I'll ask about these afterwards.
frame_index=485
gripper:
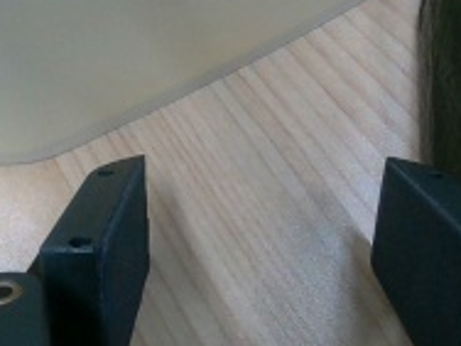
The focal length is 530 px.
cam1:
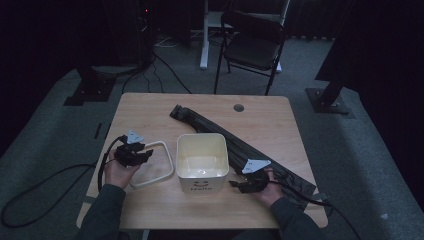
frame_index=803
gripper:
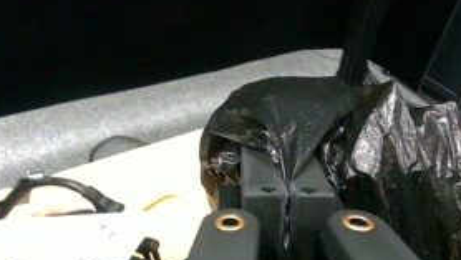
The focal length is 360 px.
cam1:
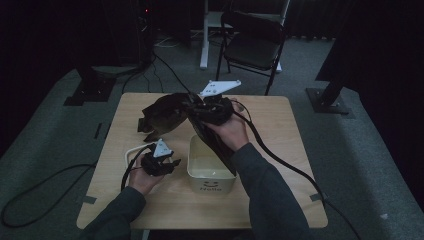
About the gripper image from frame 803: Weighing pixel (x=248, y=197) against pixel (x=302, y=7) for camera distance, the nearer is pixel (x=248, y=197).
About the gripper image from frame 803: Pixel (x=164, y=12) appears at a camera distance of 127.0 centimeters.
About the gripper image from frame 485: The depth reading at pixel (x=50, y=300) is 6.7 centimeters.
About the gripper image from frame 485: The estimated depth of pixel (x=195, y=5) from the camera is 11.1 centimeters.
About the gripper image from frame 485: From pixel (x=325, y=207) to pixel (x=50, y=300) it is 6.7 centimeters.
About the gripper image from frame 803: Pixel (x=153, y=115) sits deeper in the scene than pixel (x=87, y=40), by 26.3 centimeters.
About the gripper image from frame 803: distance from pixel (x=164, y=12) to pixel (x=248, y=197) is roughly 128.3 centimeters
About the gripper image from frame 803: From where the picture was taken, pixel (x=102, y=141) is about 136.3 centimeters away.
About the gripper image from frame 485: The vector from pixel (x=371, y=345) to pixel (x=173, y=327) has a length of 3.8 centimeters.
